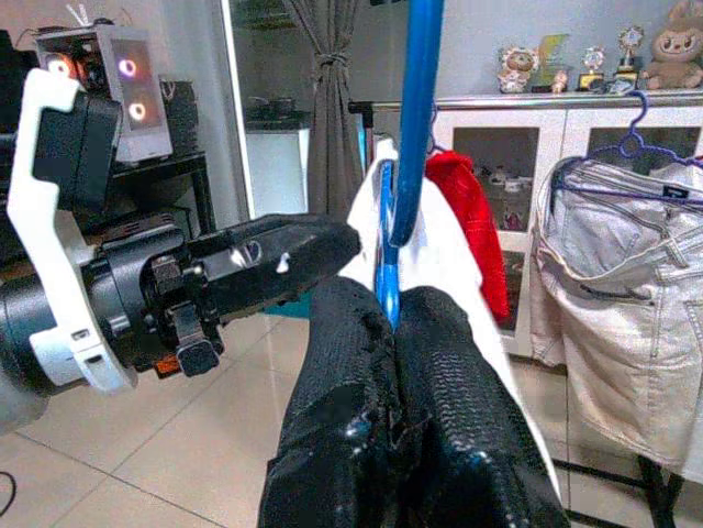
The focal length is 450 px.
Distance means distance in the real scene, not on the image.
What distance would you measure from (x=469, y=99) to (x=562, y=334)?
49.8 centimetres

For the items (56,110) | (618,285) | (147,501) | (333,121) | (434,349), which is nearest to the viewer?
(434,349)

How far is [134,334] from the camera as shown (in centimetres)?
16.1

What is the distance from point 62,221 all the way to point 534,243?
864 mm

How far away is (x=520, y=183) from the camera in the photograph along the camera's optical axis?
1234 millimetres

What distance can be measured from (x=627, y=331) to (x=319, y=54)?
1.23 m

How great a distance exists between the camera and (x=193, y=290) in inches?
6.50

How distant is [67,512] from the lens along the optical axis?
1.03 m

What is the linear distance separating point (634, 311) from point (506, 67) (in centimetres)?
89.8

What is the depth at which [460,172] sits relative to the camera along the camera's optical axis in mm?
793

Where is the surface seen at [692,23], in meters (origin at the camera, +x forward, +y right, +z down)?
(1.110, 0.863, -0.598)

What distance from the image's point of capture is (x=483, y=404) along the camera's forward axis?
0.197 ft

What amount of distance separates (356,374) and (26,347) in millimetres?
142

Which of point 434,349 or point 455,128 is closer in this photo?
point 434,349

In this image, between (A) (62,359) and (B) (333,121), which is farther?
(B) (333,121)

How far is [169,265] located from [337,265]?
0.06 metres

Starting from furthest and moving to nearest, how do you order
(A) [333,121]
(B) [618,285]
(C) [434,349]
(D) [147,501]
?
1. (A) [333,121]
2. (D) [147,501]
3. (B) [618,285]
4. (C) [434,349]

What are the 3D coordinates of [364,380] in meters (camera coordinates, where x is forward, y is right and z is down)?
(0.064, 0.002, 0.017)

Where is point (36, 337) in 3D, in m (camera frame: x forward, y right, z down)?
(0.151, -0.108, 0.026)

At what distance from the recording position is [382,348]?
0.07 meters

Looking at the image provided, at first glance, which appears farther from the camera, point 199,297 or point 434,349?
point 199,297

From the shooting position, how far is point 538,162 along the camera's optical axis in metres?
1.13

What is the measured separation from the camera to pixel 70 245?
6.22 inches
